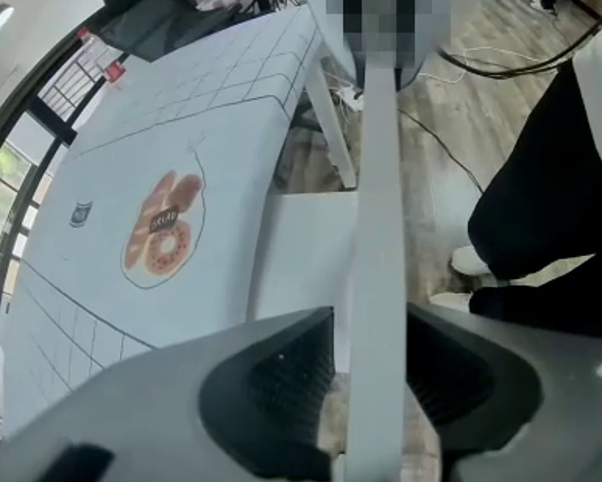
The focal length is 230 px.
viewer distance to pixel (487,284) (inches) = 28.3
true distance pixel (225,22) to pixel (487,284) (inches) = 48.2
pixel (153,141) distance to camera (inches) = 13.8
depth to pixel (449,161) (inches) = 35.3
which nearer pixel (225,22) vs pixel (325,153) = pixel (225,22)
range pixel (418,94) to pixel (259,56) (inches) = 46.3
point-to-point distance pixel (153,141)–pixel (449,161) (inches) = 43.2
